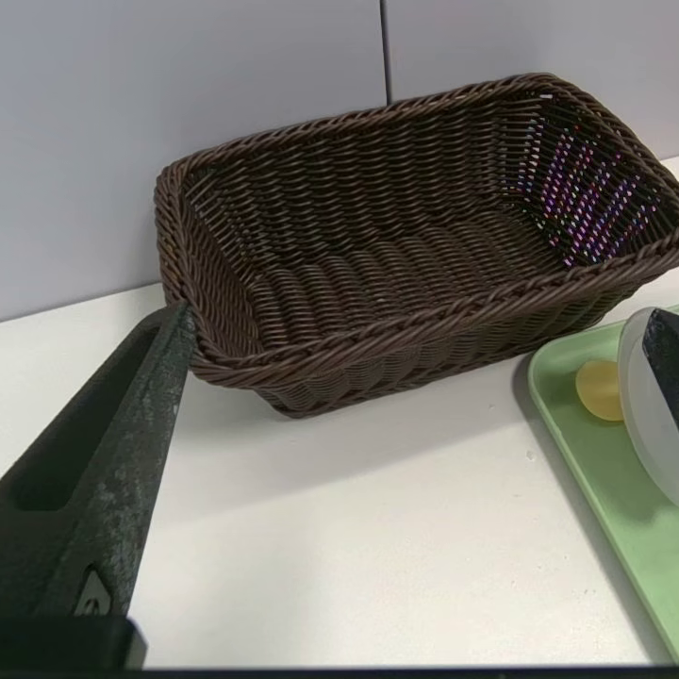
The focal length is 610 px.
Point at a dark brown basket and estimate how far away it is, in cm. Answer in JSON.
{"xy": [418, 234], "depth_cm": 47.9}
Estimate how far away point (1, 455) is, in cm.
39.8
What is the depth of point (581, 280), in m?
0.313
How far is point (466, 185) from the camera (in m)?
0.471
